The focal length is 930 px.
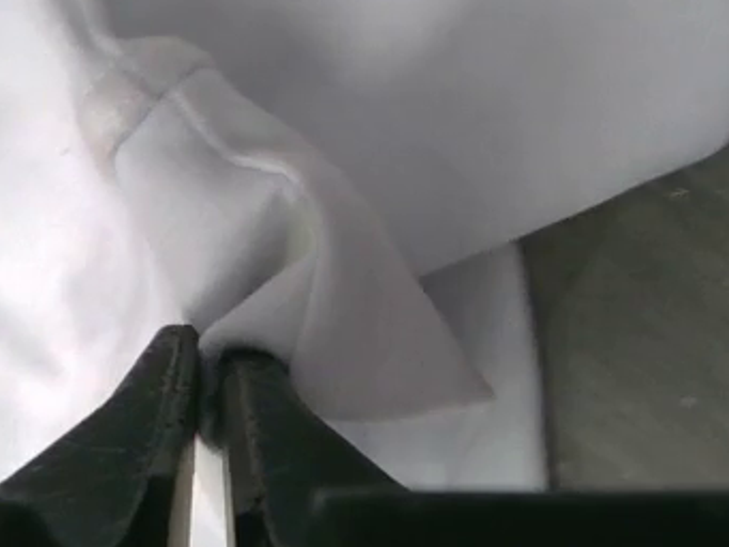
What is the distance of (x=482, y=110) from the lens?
0.547 feet

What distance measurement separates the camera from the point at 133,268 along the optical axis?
192 millimetres

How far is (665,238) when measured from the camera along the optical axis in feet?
0.548

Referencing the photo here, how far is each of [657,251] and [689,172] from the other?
15 millimetres

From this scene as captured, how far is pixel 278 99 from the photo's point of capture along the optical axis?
177mm

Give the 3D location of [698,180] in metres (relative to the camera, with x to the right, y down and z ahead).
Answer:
(0.054, -0.016, 0.162)

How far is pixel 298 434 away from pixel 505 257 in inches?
3.42

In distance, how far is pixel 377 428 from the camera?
0.591 ft

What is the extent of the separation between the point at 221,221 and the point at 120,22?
5.4 cm

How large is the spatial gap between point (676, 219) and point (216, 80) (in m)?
0.085

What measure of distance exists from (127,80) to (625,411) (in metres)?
0.112

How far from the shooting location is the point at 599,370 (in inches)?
7.02

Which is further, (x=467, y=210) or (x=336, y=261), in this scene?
(x=467, y=210)

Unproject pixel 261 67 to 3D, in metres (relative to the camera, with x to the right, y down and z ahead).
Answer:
(-0.020, -0.040, 0.176)

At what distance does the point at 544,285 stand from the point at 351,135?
1.76 inches

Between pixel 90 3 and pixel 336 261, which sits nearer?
pixel 336 261

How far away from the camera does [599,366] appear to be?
0.178 m

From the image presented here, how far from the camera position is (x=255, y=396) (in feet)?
0.354

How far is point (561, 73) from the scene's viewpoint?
0.161 metres

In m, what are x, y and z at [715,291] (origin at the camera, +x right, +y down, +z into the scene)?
(0.058, 0.003, 0.167)
